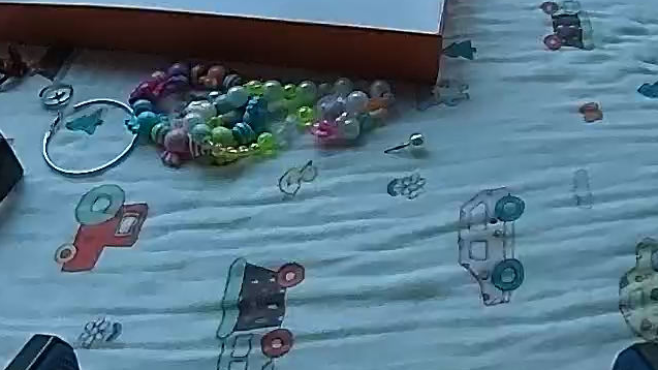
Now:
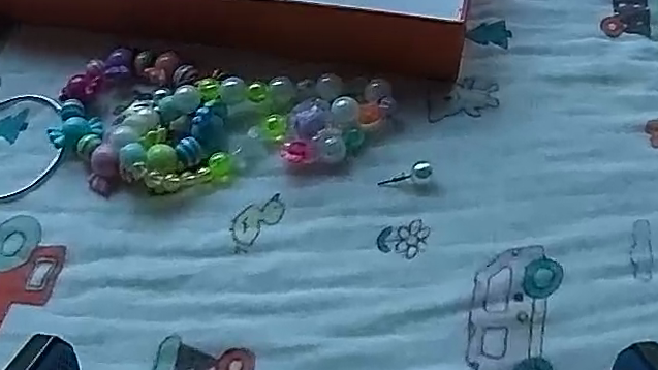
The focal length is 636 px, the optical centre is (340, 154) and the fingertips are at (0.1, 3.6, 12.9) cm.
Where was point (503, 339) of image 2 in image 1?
[485, 248]
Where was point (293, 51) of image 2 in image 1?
[310, 62]
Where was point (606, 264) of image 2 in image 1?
[557, 198]
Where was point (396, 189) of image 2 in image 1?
[398, 154]
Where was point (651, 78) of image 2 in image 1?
[585, 76]
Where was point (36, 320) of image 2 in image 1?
[127, 257]
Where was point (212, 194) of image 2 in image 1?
[262, 162]
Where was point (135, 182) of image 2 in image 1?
[202, 154]
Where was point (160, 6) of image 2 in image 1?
[204, 29]
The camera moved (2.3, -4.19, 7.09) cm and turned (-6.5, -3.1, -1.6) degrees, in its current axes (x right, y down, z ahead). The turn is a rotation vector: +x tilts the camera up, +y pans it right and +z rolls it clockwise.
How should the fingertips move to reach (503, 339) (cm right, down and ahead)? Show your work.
In image 1: (485, 248)
Lens distortion: small
With the camera's turn undone = (485, 248) rotated by (6.5, 3.1, 1.6) degrees = (518, 180)
Shift in y = 180 - 339 = -159 px
Pixels from centre = 180 - 154 = 26 px
Depth = (focal length × move down - pixels from centre × move ahead) / shift = (636 × (-4.19) - 26 × 7.09) / (-159) = (-2664.84 - 184.34) / (-159) = -2849.18 / (-159) = 17.9 cm
Right of the camera ≈ 4.8 cm
Down from the camera ≈ 5.5 cm
From the fingertips = (right, down, depth) - fingertips = (4.8, 5.5, 17.9) - (0.1, 3.6, 12.9) = (4.7, 1.9, 5.0) cm
Between the fingers? no
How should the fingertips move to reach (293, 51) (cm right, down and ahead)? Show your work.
In image 1: (310, 62)
Lens distortion: small
With the camera's turn undone = (310, 62) rotated by (6.5, 3.1, 1.6) degrees = (348, -13)
Shift in y = -13 - 51 = -64 px
Pixels from centre = -13 - 154 = -167 px
Depth = (focal length × move down - pixels from centre × move ahead) / shift = (636 × (-4.19) - (-167) × 7.09) / (-64) = (-2664.84 - (-1184.03)) / (-64) = -1480.81 / (-64) = 23.1 cm
Right of the camera = (x - centre x) × depth / focal length = (293 - 340) × 23.1 / 636 = -1.7 cm
Down from the camera = (y - centre y) × depth / focal length = (51 - 154) × 23.1 / 636 = -3.7 cm
From the fingertips = (right, down, depth) - fingertips = (-1.7, -3.7, 23.1) - (0.1, 3.6, 12.9) = (-1.8, -7.3, 10.2) cm
Between the fingers? no
